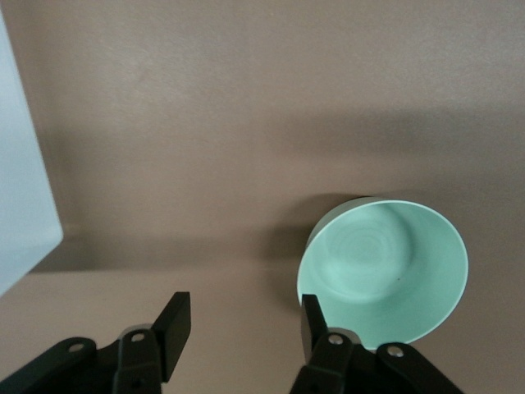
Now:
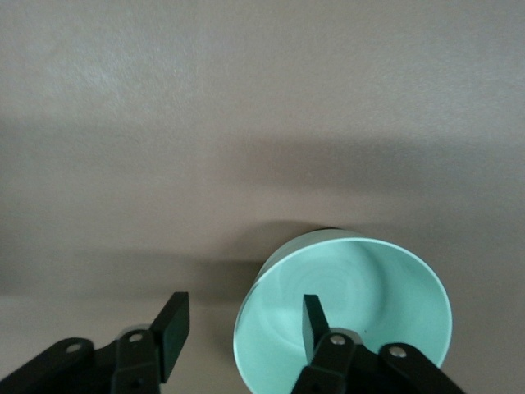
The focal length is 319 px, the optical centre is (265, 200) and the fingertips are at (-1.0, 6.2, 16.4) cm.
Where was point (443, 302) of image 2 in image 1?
[461, 250]
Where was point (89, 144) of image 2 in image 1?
[169, 147]
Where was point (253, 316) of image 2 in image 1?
[308, 274]
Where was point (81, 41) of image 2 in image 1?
[160, 69]
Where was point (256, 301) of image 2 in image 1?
[308, 261]
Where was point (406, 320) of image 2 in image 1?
[431, 266]
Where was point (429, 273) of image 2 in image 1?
[448, 226]
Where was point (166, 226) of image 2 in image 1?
[232, 206]
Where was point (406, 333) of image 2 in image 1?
[431, 278]
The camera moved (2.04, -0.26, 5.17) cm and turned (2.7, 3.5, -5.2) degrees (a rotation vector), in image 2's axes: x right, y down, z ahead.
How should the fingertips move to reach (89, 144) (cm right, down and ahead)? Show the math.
Same point in image 1: (169, 147)
Lens distortion: small
With the camera's turn undone = (169, 147) rotated by (-2.7, -3.5, 5.2) degrees = (153, 152)
Parallax in x = 153 − 89 = 64 px
Pixels from centre = 153 − 265 = -112 px
Depth = (focal length × move right − pixels from centre × move ahead) ÷ parallax = (319 × 2.04 − (-112) × 5.17) ÷ 64 = (650.76 − (-579.04)) ÷ 64 = 1229.8 ÷ 64 = 19.2 cm
Right of the camera = (x − centre x) × depth ÷ focal length = (89 − 265) × 19.2 ÷ 319 = -10.6 cm
Down from the camera = (y − centre y) × depth ÷ focal length = (144 − 200) × 19.2 ÷ 319 = -3.4 cm
From the fingertips = (right, down, depth) − fingertips = (-10.6, -3.4, 19.2) − (-1.0, 6.2, 16.4) = (-9.6, -9.6, 2.8) cm
Between the fingers? no
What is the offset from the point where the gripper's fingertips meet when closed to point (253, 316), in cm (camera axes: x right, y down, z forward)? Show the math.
Same point in image 1: (308, 274)
Lens distortion: small
With the camera's turn undone = (308, 274) rotated by (-2.7, -3.5, 5.2) degrees = (281, 292)
Parallax in x = 281 − 253 = 28 px
Pixels from centre = 281 − 265 = 16 px
Depth = (focal length × move right − pixels from centre × move ahead) ÷ parallax = (319 × 2.04 − 16 × 5.17) ÷ 28 = (650.76 − 82.72) ÷ 28 = 568.04 ÷ 28 = 20.3 cm
Right of the camera = (x − centre x) × depth ÷ focal length = (253 − 265) × 20.3 ÷ 319 = -0.8 cm
Down from the camera = (y − centre y) × depth ÷ focal length = (316 − 200) × 20.3 ÷ 319 = 7.4 cm
From the fingertips = (right, down, depth) − fingertips = (-0.8, 7.4, 20.3) − (-1.0, 6.2, 16.4) = (0.2, 1.2, 3.9) cm
Between the fingers? no
